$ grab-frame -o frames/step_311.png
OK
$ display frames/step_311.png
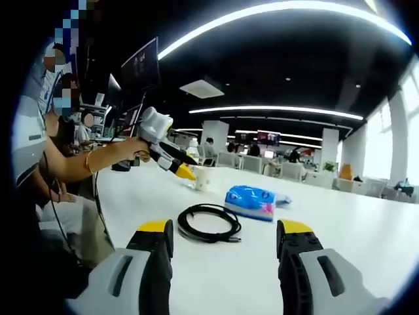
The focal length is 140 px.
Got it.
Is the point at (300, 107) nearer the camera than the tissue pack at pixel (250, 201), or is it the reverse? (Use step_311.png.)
The tissue pack at pixel (250, 201), I think.
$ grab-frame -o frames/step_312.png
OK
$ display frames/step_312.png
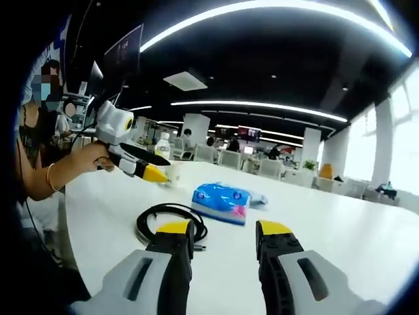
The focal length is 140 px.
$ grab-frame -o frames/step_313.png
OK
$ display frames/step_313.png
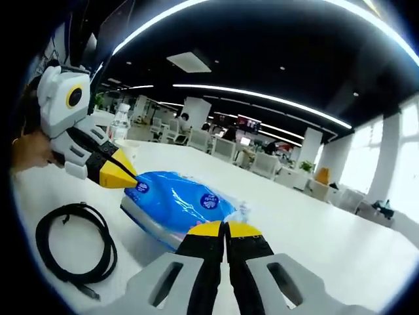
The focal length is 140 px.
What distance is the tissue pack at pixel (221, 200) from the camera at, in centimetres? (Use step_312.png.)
I'd estimate 32.0 cm.
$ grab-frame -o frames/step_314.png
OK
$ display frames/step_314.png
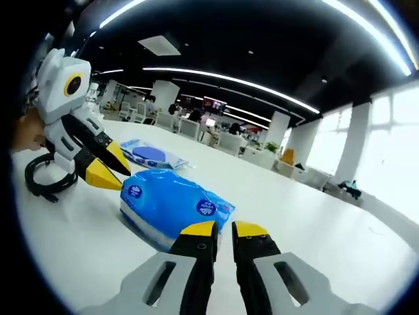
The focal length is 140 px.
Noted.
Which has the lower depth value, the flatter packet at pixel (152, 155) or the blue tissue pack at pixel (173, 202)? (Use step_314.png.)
That would be the blue tissue pack.
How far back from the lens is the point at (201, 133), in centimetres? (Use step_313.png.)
Around 360.2 cm.
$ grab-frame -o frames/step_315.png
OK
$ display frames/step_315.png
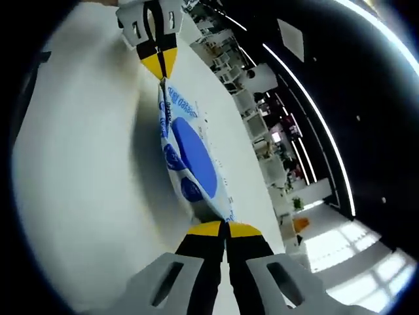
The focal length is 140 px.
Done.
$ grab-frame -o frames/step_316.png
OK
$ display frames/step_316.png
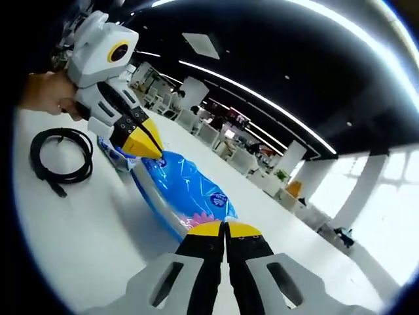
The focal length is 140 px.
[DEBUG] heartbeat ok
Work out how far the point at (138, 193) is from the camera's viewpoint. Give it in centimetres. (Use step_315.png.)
Roughly 12.1 cm.
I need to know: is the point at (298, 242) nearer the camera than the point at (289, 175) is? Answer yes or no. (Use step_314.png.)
yes
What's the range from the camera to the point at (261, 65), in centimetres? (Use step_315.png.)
It's about 391.6 cm away.
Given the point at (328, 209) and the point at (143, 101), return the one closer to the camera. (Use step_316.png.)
The point at (328, 209).
